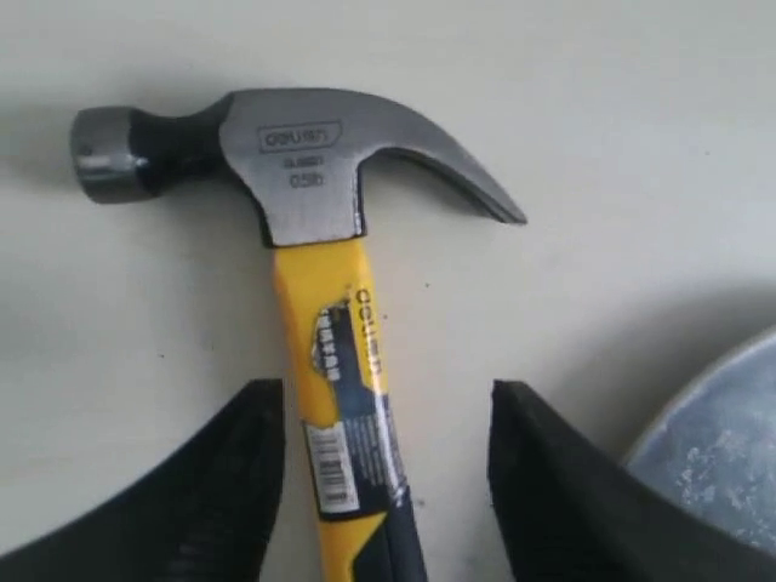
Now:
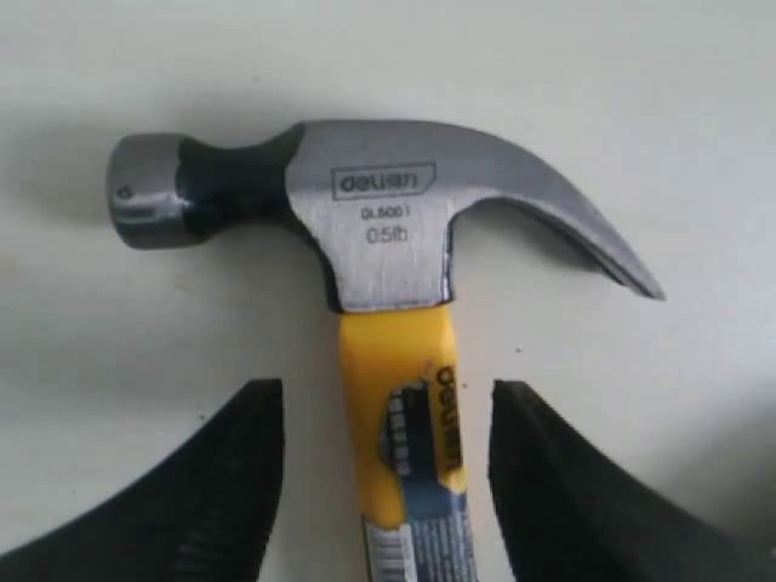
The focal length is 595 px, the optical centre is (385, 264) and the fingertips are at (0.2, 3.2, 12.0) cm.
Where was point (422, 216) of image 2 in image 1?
[334, 164]
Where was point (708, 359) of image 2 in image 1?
[578, 281]
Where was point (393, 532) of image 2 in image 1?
[329, 430]
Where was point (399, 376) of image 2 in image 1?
[324, 297]
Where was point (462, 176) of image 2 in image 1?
[363, 130]
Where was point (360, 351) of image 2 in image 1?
[291, 278]
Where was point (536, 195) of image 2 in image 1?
[422, 145]
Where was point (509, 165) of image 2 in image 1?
[399, 121]
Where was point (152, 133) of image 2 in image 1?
[104, 107]
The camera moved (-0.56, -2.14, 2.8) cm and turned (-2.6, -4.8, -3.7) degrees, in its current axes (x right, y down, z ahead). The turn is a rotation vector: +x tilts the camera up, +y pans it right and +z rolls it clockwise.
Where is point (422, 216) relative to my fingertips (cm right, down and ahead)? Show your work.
In image 1: (334, 164)
Lens distortion: small
With the camera's turn undone = (334, 164) rotated by (2.6, 4.8, 3.7) degrees = (391, 135)
Shift in y = 135 - 216 = -81 px
Pixels from centre = 135 - 264 = -129 px
Depth = (focal length · move down - pixels from centre · move ahead) / shift = (595 · (-2.14) - (-129) · 2.8) / (-81) = (-1273.3 - (-361.2)) / (-81) = -912.1 / (-81) = 11.3 cm
Right of the camera = (x - centre x) · depth / focal length = (422 - 385) · 11.3 / 595 = 0.7 cm
Down from the camera = (y - centre y) · depth / focal length = (216 - 264) · 11.3 / 595 = -0.9 cm
From the fingertips = (right, down, depth) - fingertips = (0.7, -0.9, 11.3) - (0.2, 3.2, 12.0) = (0.5, -4.1, -0.7) cm
Between the fingers? no
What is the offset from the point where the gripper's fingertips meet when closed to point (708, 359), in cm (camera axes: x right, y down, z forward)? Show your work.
In image 1: (578, 281)
Lens distortion: small
With the camera's turn undone = (578, 281) rotated by (2.6, 4.8, 3.7) degrees = (634, 269)
Shift in y = 269 - 359 = -90 px
Pixels from centre = 269 - 264 = 5 px
Depth = (focal length · move down - pixels from centre · move ahead) / shift = (595 · (-2.14) - 5 · 2.8) / (-90) = (-1273.3 - 14) / (-90) = -1287.3 / (-90) = 14.3 cm
Right of the camera = (x - centre x) · depth / focal length = (708 - 385) · 14.3 / 595 = 7.8 cm
Down from the camera = (y - centre y) · depth / focal length = (359 - 264) · 14.3 / 595 = 2.3 cm
From the fingertips = (right, down, depth) - fingertips = (7.8, 2.3, 14.3) - (0.2, 3.2, 12.0) = (7.6, -0.9, 2.3) cm
Between the fingers? no
